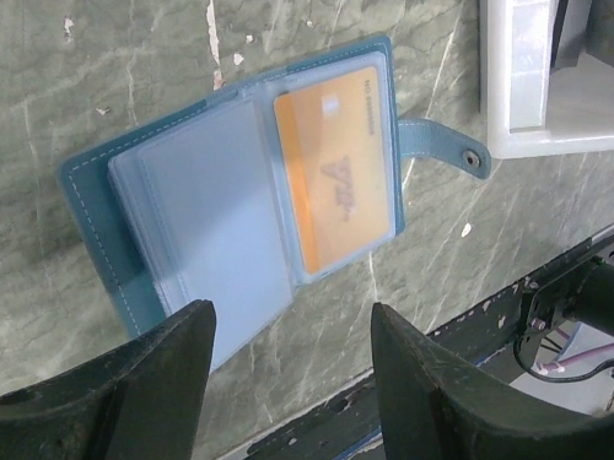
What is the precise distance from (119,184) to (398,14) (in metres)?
0.150

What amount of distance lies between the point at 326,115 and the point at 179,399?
135 mm

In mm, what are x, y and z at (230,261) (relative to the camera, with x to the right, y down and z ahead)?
(-31, 13, 193)

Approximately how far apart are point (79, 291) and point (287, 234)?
0.086 metres

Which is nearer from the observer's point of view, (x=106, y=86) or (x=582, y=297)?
(x=106, y=86)

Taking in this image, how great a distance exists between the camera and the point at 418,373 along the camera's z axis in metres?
0.088

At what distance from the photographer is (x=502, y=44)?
229 mm

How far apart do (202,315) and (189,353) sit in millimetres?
16

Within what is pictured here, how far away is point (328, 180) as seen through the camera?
21.9 centimetres

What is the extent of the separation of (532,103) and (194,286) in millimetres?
187

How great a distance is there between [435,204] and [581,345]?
1.207 ft

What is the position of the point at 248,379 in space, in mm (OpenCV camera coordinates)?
(-30, 77, 245)

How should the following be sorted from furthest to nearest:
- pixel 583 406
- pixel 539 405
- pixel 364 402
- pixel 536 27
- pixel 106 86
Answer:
pixel 583 406 > pixel 364 402 > pixel 536 27 > pixel 106 86 > pixel 539 405

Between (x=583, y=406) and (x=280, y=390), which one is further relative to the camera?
(x=583, y=406)

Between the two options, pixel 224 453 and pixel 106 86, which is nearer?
pixel 106 86

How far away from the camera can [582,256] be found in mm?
459

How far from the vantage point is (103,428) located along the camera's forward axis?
0.072m

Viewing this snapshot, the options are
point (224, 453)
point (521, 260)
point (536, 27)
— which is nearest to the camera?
point (536, 27)

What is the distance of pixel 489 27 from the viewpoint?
23.1cm

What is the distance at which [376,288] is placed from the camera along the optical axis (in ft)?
0.934

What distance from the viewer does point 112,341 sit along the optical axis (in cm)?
19.1

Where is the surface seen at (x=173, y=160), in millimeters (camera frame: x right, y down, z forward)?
(-45, -24, 165)

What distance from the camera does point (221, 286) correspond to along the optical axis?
0.193 metres
